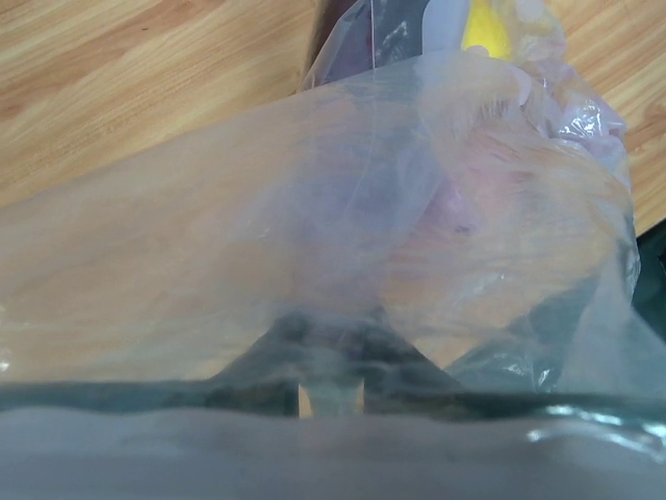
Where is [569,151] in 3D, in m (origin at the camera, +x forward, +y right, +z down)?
(0.273, 0.156, -0.069)

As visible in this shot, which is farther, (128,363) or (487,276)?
(487,276)

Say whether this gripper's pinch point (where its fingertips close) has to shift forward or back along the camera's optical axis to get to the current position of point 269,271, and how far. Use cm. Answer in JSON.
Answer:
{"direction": "forward", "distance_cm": 9.1}

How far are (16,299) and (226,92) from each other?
0.157 m

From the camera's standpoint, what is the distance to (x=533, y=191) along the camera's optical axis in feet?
0.900

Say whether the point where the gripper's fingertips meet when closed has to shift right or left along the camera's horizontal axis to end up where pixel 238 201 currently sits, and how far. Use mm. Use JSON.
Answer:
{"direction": "left", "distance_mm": 57}

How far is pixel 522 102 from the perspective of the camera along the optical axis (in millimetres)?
260

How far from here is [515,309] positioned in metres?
0.283

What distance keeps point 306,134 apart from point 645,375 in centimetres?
30.0

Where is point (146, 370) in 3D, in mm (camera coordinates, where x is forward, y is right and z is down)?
(228, -110, 66)

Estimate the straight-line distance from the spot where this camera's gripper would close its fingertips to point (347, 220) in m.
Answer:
0.106

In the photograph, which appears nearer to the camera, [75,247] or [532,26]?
[75,247]

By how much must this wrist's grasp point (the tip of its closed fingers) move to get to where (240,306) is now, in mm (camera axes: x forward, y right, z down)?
(88, -57, 11)

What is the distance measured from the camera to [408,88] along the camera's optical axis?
24.5 cm

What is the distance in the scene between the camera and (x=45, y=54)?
0.204 m

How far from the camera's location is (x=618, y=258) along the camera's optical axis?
297 millimetres

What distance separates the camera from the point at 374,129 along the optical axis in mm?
244

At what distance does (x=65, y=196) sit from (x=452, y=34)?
239 mm

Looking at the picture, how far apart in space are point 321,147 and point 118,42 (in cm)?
11.9

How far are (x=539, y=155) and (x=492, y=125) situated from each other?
1.57 inches

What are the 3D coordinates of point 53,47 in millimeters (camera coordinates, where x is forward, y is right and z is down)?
(205, -146, -105)

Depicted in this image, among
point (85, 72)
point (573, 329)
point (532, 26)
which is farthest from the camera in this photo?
point (573, 329)

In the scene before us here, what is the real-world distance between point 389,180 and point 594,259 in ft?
0.559

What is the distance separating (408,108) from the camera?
24.7 cm

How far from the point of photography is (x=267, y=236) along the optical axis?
0.238 metres

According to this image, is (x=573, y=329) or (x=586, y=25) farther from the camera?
(x=573, y=329)

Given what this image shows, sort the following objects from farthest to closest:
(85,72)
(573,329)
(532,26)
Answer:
(573,329)
(532,26)
(85,72)
